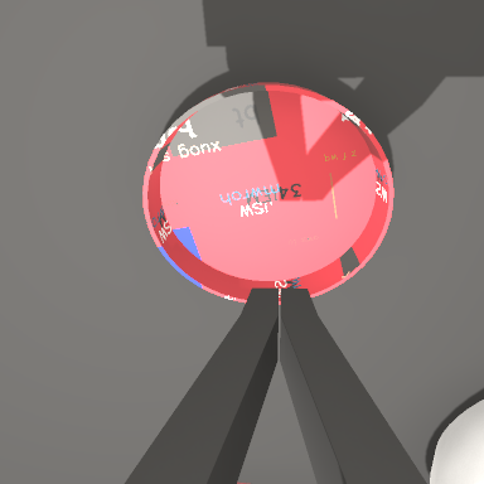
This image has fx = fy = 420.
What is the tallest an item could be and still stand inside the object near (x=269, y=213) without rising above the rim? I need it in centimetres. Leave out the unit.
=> 1.2
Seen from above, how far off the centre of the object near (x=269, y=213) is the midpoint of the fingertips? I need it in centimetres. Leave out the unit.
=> 0.6
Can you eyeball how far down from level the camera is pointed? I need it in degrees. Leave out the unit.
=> 55
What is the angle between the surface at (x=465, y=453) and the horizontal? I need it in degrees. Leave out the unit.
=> 69
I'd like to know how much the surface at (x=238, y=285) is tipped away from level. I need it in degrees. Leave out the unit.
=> 79
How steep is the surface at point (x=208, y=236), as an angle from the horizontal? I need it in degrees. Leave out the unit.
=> 0
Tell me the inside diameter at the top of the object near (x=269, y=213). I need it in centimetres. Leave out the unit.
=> 9.5
